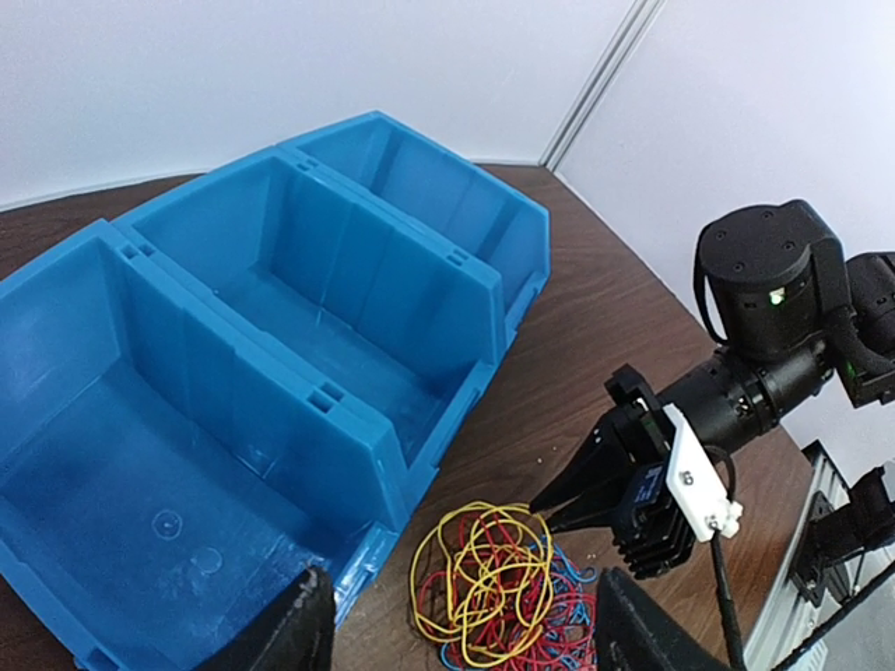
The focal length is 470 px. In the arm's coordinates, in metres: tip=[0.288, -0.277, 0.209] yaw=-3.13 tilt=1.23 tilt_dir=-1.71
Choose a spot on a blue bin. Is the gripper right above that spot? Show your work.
Blue bin: at (246, 364)
Going straight down, the gripper lands at: (334, 661)
Offset right in the image ≈ -0.075 m
Offset up in the image ≈ 0.107 m
Image right, in the arm's axes = (cos(yaw), sin(yaw)) = (cos(-3.13), sin(-3.13)) = (-1.000, -0.012)
Image up, in the arm's axes = (-sin(yaw), cos(yaw)) = (0.012, -1.000)
Move = offset right × image right + offset up × image up = -0.075 × (-1.000, -0.012) + 0.107 × (0.012, -1.000) = (0.076, -0.106) m
Target = tip + move = (0.288, -0.277) + (0.076, -0.106) = (0.364, -0.383) m
Length of the move = √(0.076² + (-0.106)²) = 0.130 m
Lined up (within 0.02 m)? 0.130 ≥ 0.02, so no
